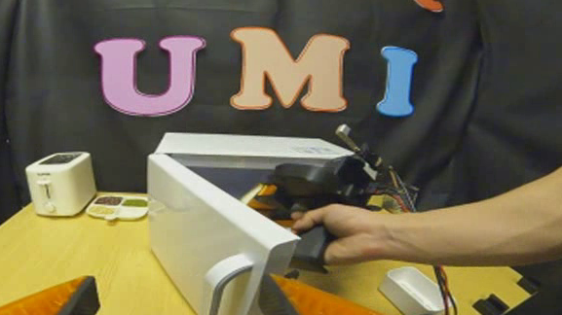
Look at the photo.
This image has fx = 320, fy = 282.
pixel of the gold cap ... no gold cap visible
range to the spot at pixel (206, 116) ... 0.833 meters
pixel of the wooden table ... (65, 266)
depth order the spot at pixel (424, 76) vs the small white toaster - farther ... the spot at pixel (424, 76)
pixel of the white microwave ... (241, 150)
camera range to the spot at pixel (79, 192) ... 0.623 meters
